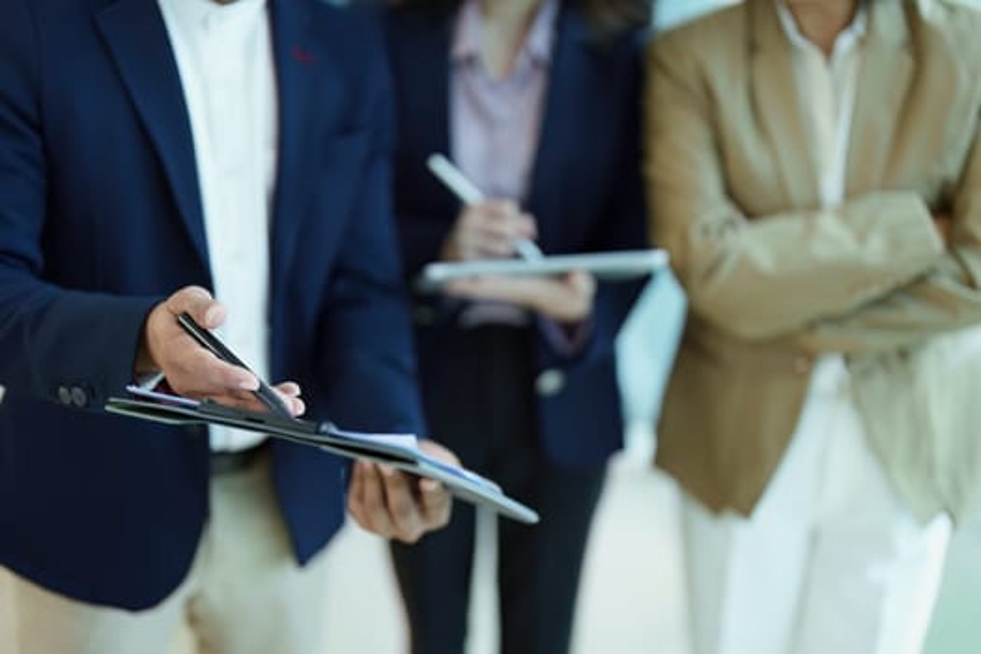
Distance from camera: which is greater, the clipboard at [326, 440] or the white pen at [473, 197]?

white pen

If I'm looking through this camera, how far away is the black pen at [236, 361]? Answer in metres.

1.19

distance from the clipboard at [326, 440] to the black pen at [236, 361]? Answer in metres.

0.08

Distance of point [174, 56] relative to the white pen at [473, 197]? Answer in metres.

0.47

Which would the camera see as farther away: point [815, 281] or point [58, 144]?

point [815, 281]

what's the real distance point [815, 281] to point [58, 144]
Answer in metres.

0.72

